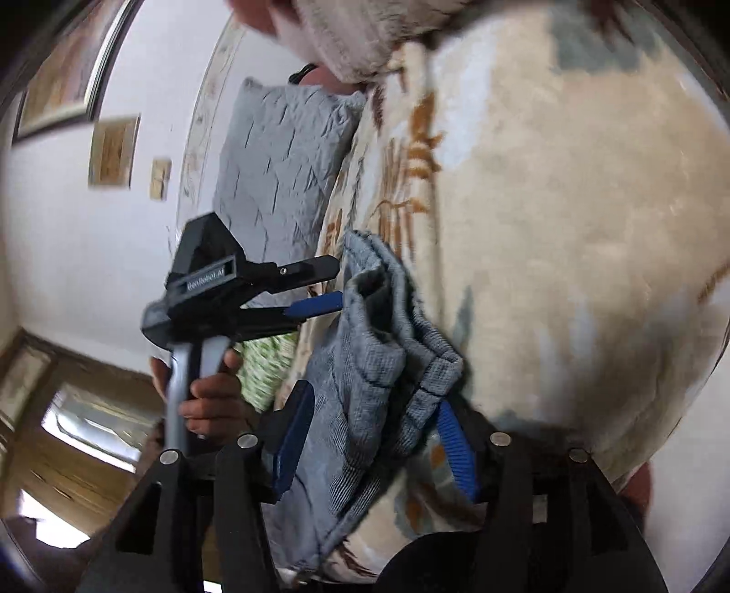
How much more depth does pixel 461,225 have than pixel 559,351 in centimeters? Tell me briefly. Pixel 461,225 is 4.8 cm farther back.
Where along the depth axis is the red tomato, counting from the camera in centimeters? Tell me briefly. I don't see the red tomato anywhere in the frame.
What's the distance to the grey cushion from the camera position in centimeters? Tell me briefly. About 56.5 cm from the camera.
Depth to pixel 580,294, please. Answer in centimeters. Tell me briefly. Somewhere near 6.7 cm.
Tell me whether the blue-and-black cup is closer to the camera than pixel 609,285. I can't answer that: there isn't a blue-and-black cup in the photo.
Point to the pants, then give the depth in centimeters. 370,365, 11.2 cm
